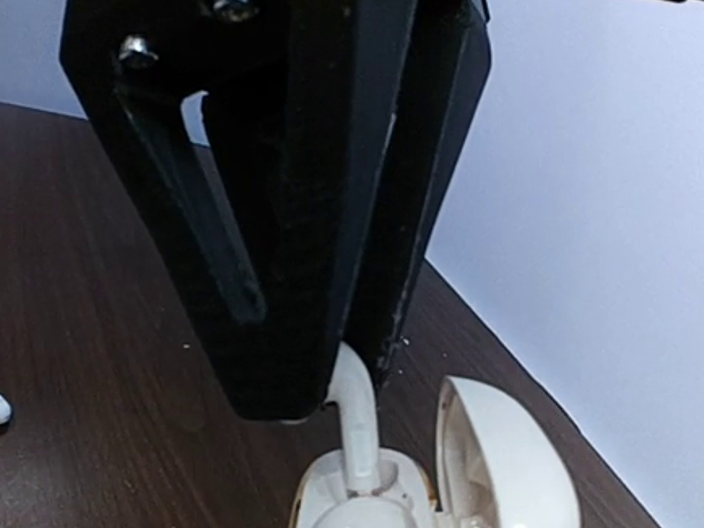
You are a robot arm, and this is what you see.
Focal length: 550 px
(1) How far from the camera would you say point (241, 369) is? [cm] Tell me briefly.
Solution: From the lens, point (241, 369) is about 8.3 cm away.
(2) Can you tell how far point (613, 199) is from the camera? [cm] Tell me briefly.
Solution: Measured from the camera, point (613, 199) is 59.2 cm away.
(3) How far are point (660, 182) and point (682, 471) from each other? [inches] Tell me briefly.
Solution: From point (660, 182) to point (682, 471) it is 12.6 in.
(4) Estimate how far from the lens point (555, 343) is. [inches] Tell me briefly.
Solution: Relative to the camera, point (555, 343) sits at a depth of 24.6 in.
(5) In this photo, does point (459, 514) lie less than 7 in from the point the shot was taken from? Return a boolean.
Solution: True
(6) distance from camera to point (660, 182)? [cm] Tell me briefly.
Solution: In camera coordinates, point (660, 182) has a depth of 55.1 cm.
